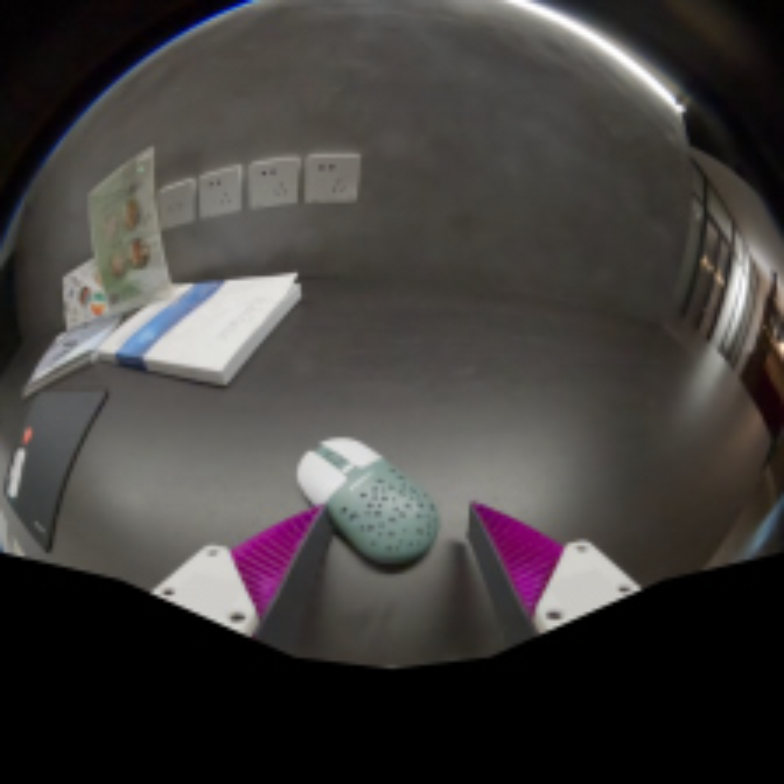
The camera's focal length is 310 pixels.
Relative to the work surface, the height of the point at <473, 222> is 0.129 m.
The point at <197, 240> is 0.104 m above the work surface.
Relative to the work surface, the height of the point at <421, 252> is 0.058 m.
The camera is 0.198 m above the work surface.
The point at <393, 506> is 0.038 m above the work surface.
